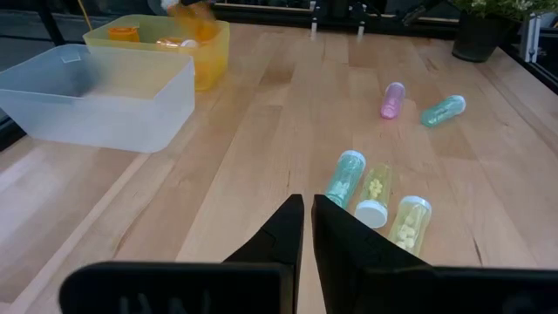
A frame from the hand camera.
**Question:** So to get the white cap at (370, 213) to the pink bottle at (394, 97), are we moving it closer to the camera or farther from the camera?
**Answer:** farther

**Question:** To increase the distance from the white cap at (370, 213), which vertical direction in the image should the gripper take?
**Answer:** up

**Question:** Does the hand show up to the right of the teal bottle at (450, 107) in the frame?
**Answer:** nope

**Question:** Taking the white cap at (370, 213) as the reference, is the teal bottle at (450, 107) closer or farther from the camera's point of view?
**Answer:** farther

